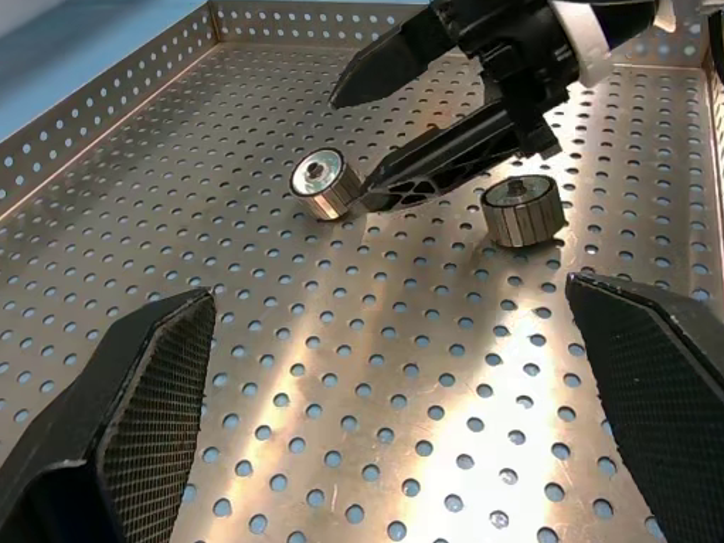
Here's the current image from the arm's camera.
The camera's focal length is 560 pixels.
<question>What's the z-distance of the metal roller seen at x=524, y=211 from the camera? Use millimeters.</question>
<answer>256 mm</answer>
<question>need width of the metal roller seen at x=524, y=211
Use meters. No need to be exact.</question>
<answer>0.04 m</answer>
